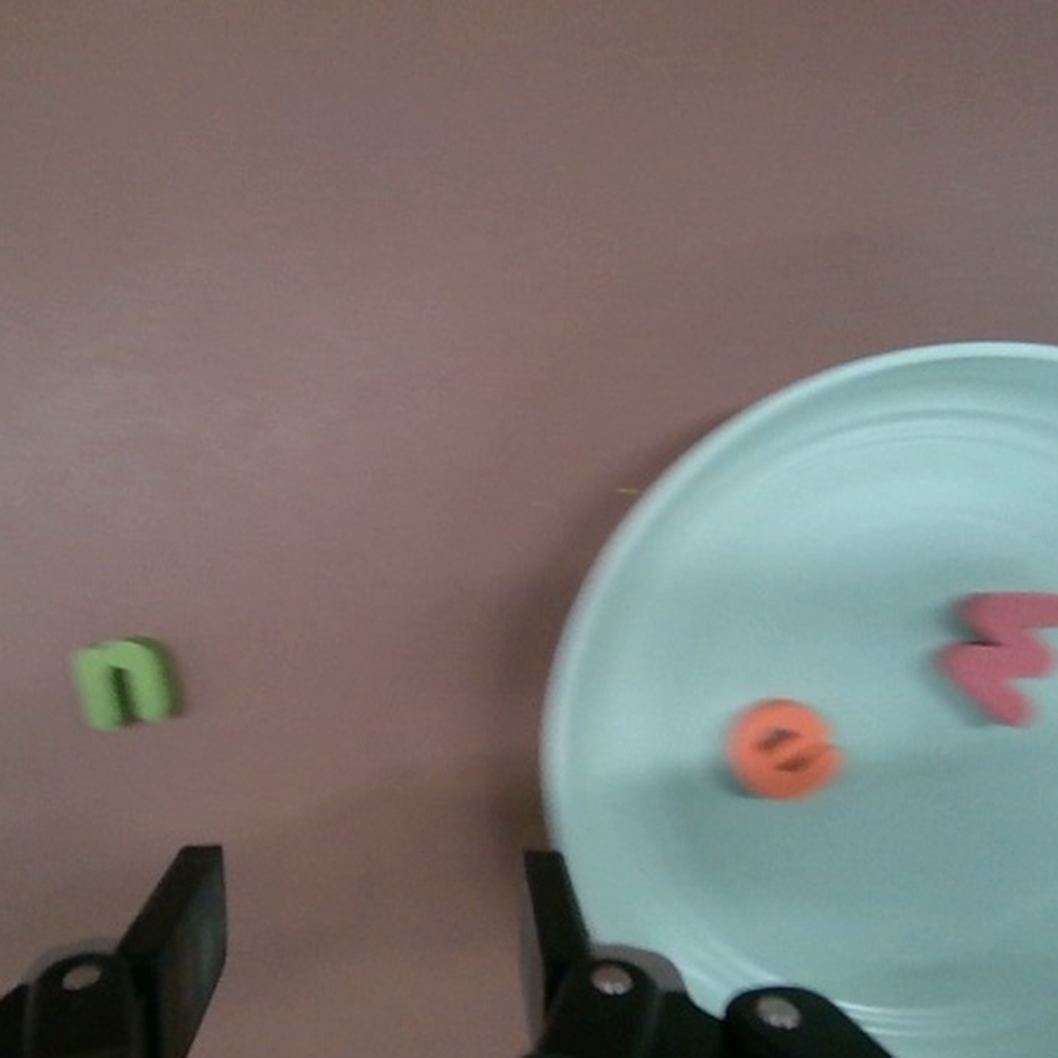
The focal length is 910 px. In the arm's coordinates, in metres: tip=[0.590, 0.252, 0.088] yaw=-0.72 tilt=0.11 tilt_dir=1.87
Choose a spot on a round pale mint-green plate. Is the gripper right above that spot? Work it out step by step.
Round pale mint-green plate: pixel (976, 892)
Going straight down, the gripper lands at: (425, 762)
Gap right in the image ≈ 0.148 m
Gap up in the image ≈ -0.034 m
Image right, in the arm's axes = (cos(yaw), sin(yaw)) = (cos(-0.72), sin(-0.72)) = (0.752, -0.659)
Image up, in the arm's axes = (-sin(yaw), cos(yaw)) = (0.659, 0.752)
Move = gap right × image right + gap up × image up = 0.148 × (0.752, -0.659) + (-0.034) × (0.659, 0.752) = (0.089, -0.123) m
New position = tip + move = (0.590, 0.252) + (0.089, -0.123) = (0.679, 0.129) m
Length of the move = √(0.089² + (-0.123)²) = 0.152 m
Lined up (within 0.02 m)? 0.152 ≥ 0.02, so no
